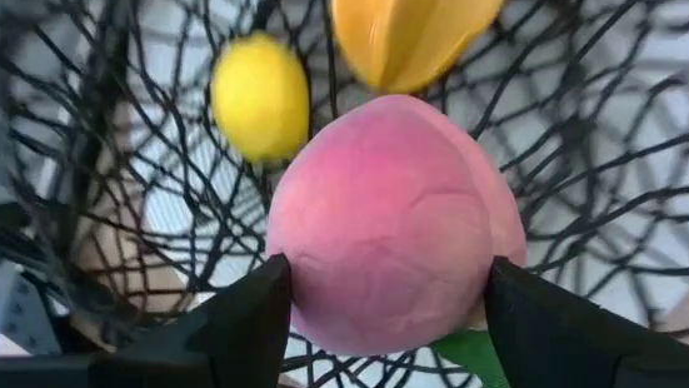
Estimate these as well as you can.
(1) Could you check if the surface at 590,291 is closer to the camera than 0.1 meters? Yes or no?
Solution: No.
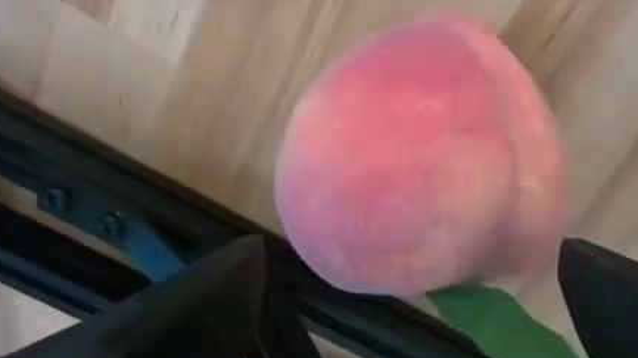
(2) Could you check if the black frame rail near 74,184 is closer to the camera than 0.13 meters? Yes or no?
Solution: No.
